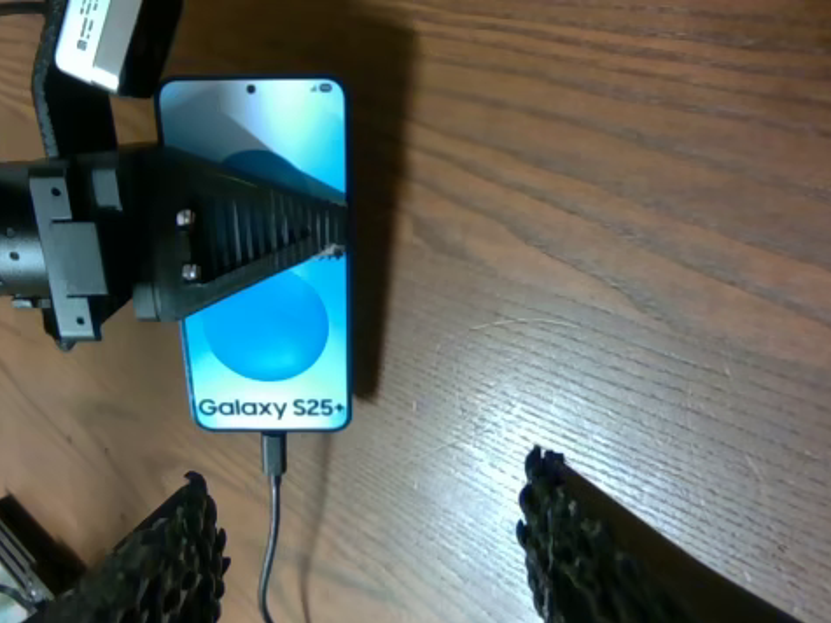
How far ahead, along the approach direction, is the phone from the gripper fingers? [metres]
0.150
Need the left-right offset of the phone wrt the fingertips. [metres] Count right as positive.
-0.039
